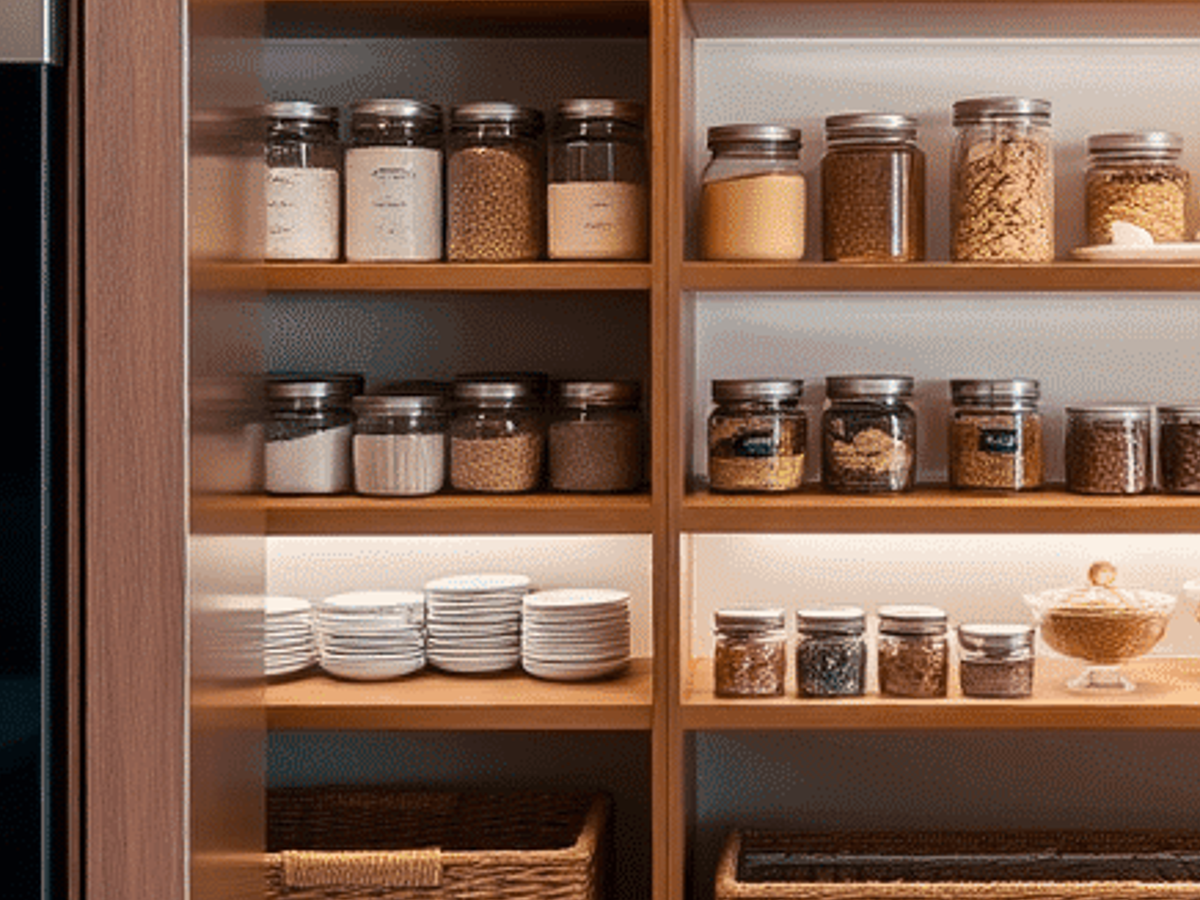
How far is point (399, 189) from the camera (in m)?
2.69
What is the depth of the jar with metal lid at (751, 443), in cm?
268.6
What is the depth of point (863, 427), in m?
2.72
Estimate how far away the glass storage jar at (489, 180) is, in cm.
269.1
